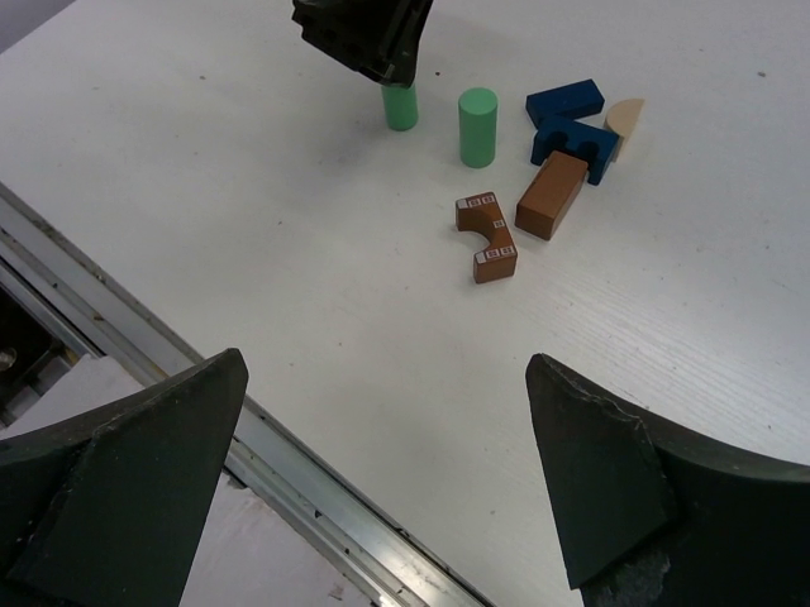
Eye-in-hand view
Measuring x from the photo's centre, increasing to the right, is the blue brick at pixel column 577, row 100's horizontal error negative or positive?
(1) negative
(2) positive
(2)
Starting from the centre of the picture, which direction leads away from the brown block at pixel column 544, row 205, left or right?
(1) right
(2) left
(2)
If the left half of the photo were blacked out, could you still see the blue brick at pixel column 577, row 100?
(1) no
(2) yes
(2)
